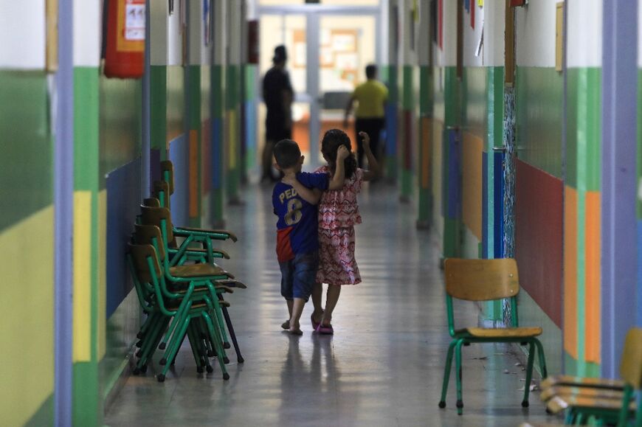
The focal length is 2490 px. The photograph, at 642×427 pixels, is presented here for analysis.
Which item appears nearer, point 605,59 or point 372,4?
point 605,59

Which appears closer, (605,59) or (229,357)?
(605,59)

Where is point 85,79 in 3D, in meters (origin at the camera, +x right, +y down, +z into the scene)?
(-0.95, -0.54, 10.09)

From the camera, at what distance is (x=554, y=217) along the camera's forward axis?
1163cm

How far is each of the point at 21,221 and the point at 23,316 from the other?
0.34 m

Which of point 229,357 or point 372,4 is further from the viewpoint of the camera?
point 372,4

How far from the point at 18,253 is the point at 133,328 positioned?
15.8 ft

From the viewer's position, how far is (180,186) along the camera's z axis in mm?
18844

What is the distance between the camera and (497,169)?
1502 cm

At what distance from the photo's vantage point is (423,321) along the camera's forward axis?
1578 cm

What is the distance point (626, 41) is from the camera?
31.3 ft

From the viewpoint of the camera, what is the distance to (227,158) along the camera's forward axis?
28281 mm

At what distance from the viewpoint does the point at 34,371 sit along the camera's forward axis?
9297 mm

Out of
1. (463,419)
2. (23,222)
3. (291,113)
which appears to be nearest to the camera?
(23,222)

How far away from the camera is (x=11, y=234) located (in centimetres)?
840

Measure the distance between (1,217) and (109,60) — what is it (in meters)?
2.62

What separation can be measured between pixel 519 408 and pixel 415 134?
707 inches

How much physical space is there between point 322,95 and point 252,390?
27.7 metres

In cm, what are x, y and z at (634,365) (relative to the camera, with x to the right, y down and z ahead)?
(97, 47, 771)

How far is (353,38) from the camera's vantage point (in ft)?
132

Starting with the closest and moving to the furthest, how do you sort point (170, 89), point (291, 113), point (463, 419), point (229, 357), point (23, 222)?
point (23, 222), point (463, 419), point (229, 357), point (170, 89), point (291, 113)

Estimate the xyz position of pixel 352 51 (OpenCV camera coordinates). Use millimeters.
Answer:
(505, -2615, 40156)

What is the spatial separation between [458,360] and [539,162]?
1.72 meters
